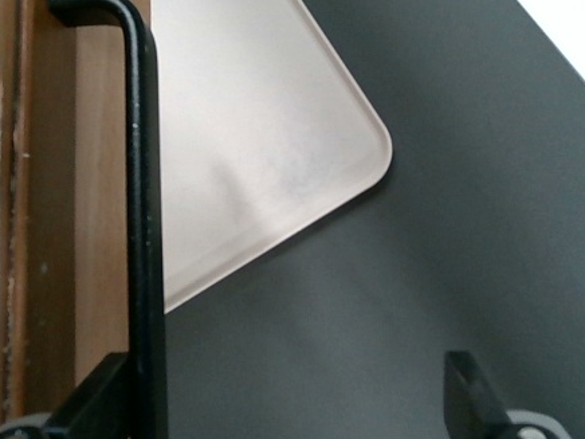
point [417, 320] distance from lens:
396 millimeters.
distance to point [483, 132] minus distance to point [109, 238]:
205 millimeters.
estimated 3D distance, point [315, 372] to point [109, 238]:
245 millimeters.
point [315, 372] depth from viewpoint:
400 millimeters.
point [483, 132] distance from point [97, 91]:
309 millimeters.
